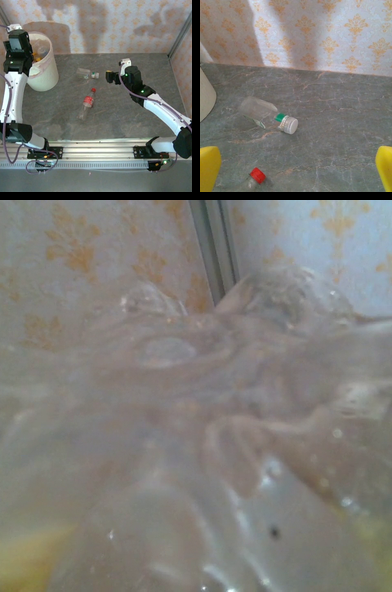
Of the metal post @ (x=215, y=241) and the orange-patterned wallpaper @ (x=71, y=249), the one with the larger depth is the metal post.
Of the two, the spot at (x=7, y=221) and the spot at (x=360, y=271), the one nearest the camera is the spot at (x=7, y=221).
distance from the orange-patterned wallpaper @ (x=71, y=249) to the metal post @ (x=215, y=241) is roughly 7.5 inches
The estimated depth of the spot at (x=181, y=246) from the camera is 15.1 inches.
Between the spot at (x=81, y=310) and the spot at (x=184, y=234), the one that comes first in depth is the spot at (x=81, y=310).
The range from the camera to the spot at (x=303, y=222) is 14.1 inches.
